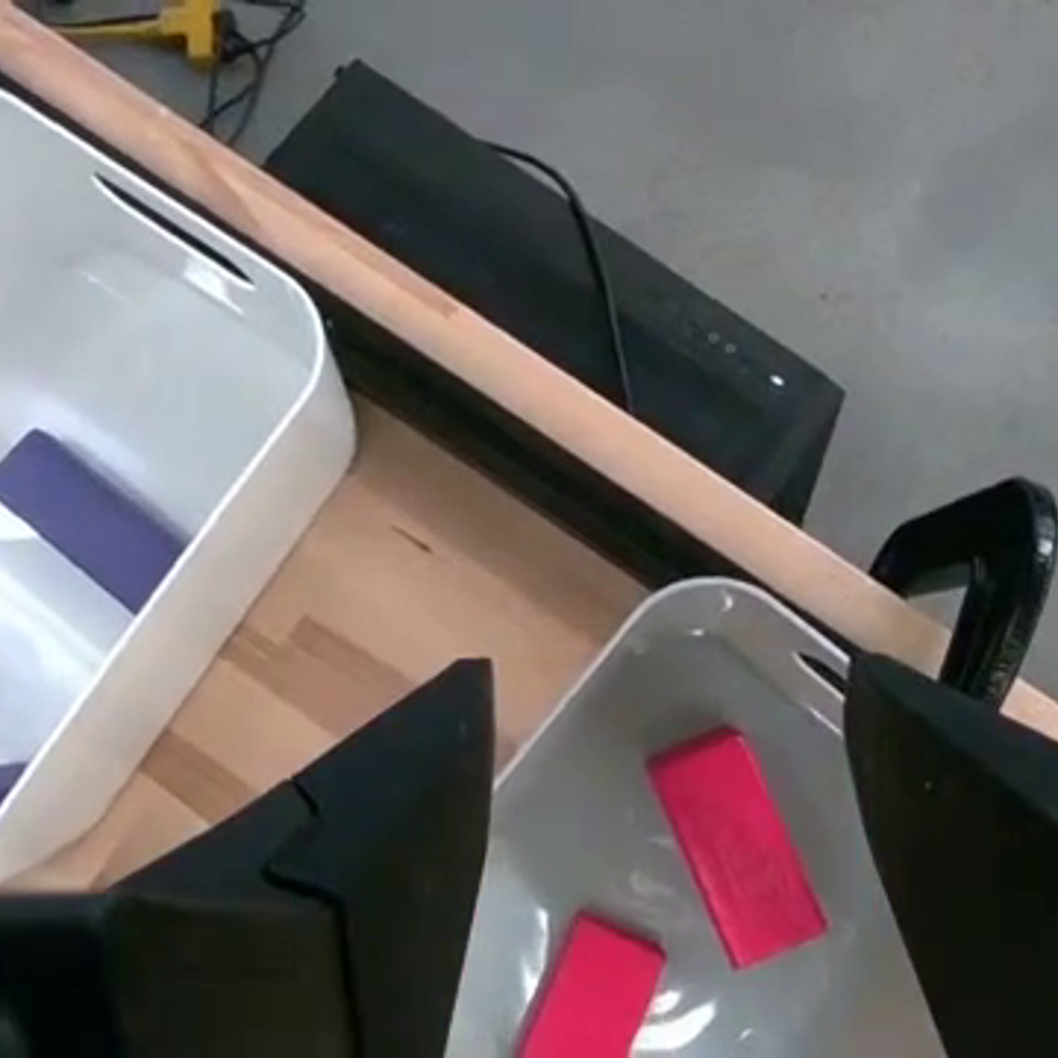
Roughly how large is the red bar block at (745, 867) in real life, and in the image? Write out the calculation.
True size ≈ 6.3 cm
Edges: (691, 743), (781, 950)
Size in pixels = √((781 - 691)² + (950 - 743)²) = 226 px
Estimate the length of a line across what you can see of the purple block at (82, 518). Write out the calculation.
True size ≈ 2.5 cm
Edges: (59, 548), (110, 483)
Size in pixels = √((110 - 59)² + (548 - 483)²) = 83 px
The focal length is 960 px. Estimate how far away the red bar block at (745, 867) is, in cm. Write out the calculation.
Distance = focal length × true size / size in pixels = 960 × 6.3 / 226 = 26.8 cm
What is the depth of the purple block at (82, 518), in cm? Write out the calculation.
Distance = focal length × true size / size in pixels = 960 × 2.5 / 83 = 28.9 cm
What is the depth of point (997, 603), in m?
0.28
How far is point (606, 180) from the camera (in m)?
1.27
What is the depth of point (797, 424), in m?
0.69
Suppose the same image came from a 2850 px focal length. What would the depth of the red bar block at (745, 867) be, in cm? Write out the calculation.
Distance = focal length × true size / size in pixels = 2850 × 6.3 / 226 = 79.4 cm
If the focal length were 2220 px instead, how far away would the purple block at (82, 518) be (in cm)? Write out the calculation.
Distance = focal length × true size / size in pixels = 2220 × 2.5 / 83 = 66.9 cm
